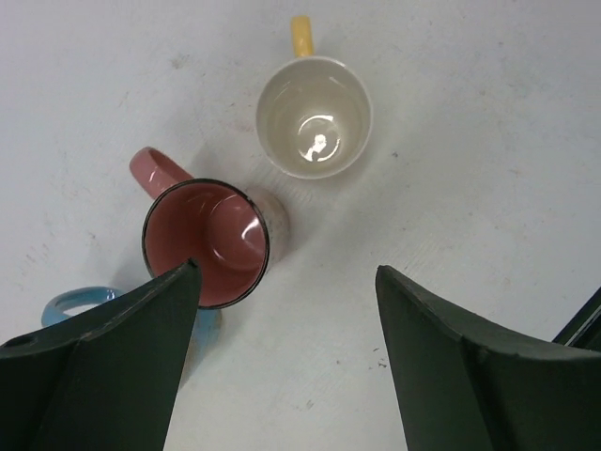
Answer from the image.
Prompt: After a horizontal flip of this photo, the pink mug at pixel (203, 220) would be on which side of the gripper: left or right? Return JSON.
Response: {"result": "right"}

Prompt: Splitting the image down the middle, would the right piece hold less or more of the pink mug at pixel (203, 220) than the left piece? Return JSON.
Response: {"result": "less"}

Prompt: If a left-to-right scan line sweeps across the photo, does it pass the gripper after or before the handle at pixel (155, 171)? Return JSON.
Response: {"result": "after"}

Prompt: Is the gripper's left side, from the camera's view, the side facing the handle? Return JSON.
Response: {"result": "yes"}

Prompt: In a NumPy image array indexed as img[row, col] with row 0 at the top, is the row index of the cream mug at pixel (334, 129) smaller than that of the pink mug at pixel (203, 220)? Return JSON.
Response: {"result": "yes"}

